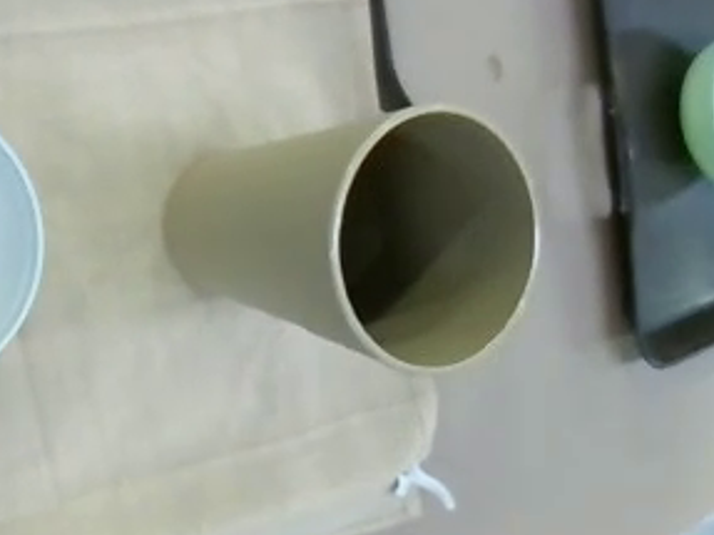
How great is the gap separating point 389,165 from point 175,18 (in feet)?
0.437

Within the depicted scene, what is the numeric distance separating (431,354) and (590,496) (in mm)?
416

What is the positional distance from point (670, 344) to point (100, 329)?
417 millimetres

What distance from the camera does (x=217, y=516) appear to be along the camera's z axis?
431 millimetres

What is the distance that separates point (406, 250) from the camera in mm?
370

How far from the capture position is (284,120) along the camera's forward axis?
0.448 metres

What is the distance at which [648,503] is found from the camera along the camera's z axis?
71.6cm

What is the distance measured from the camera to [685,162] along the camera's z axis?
63.4 centimetres

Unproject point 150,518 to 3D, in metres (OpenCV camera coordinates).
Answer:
(-0.097, 0.121, 0.414)

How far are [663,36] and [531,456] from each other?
1.015ft

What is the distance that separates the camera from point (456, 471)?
22.24 inches

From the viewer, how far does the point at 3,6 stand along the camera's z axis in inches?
13.95

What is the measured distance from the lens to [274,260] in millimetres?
311

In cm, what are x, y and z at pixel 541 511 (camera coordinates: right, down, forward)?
(13.9, 17.4, 63.6)

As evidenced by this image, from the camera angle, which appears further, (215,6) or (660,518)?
(660,518)

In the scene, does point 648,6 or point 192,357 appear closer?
point 192,357

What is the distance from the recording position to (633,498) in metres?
0.704

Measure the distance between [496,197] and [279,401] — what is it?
7.33 inches

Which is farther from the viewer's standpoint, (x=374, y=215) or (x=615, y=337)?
(x=615, y=337)

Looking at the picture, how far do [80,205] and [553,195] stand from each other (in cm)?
33.8

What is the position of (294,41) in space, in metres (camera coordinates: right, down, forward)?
(-0.029, -0.114, 0.448)
